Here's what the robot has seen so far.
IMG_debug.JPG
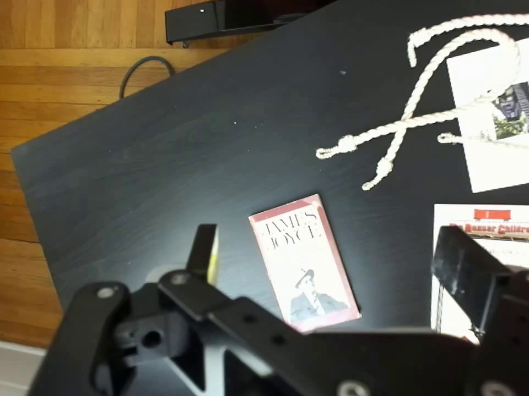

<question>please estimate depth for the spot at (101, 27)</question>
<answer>1137 mm</answer>
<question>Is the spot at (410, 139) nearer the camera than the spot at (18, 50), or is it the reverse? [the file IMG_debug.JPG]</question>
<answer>the spot at (410, 139)</answer>
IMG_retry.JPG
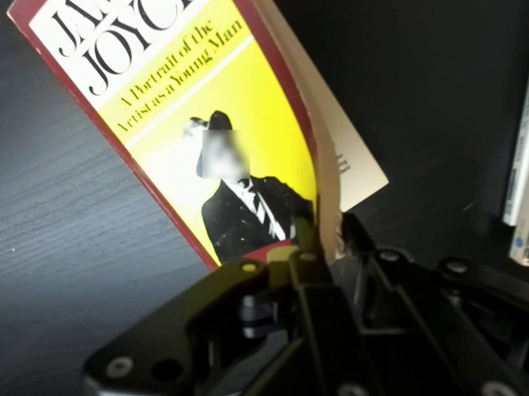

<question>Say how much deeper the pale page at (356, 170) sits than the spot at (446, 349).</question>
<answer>156 mm</answer>
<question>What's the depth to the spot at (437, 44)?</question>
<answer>216 mm</answer>
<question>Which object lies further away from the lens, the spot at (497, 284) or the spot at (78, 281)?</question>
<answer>the spot at (78, 281)</answer>
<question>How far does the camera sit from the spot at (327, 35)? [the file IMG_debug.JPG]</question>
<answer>565 mm</answer>
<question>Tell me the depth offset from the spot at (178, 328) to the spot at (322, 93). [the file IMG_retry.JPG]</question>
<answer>125 mm</answer>
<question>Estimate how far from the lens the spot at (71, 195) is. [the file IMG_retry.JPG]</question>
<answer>238 mm</answer>
